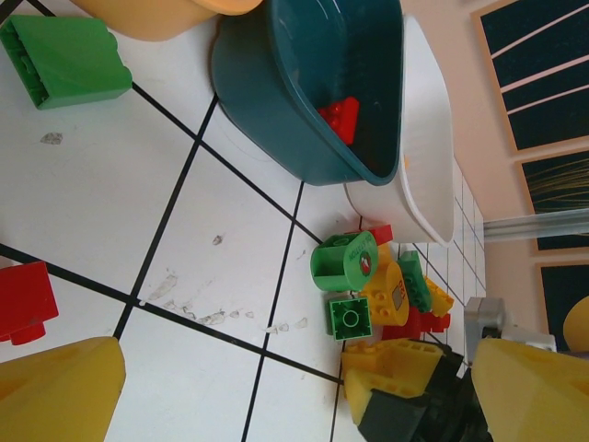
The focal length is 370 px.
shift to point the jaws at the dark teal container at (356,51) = Right by 6 centimetres / up by 7 centimetres.
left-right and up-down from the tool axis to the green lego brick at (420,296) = Right by 14 centimetres / down by 18 centimetres.
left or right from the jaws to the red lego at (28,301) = Left.
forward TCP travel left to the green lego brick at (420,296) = 26 centimetres.
